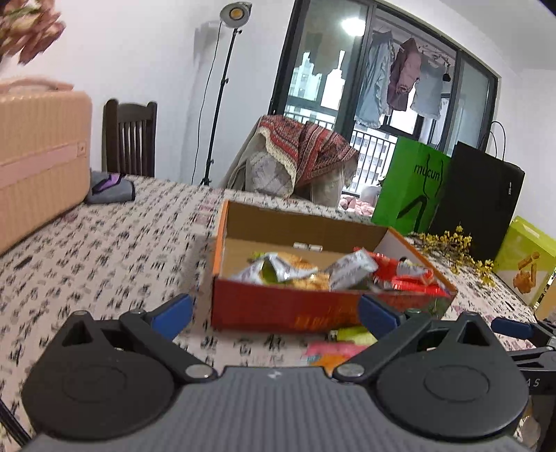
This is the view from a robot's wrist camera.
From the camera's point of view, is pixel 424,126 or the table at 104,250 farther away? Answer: Pixel 424,126 is further.
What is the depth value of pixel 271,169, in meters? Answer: 1.164 meters or so.
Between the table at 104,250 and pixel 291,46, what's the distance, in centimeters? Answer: It's about 201.3 centimeters.
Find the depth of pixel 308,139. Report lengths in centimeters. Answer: Roughly 115.1 centimeters from the viewpoint.
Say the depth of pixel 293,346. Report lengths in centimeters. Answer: Looks like 26.2 centimeters.
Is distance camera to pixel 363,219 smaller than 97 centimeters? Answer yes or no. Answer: Yes.
